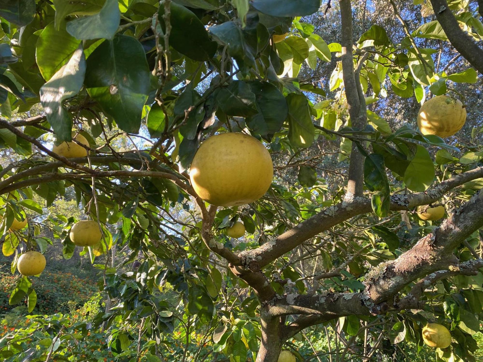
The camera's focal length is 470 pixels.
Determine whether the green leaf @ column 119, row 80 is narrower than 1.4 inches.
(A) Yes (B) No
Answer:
B
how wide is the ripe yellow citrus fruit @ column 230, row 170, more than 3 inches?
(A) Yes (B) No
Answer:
A
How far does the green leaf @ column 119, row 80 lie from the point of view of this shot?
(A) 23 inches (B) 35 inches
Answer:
A
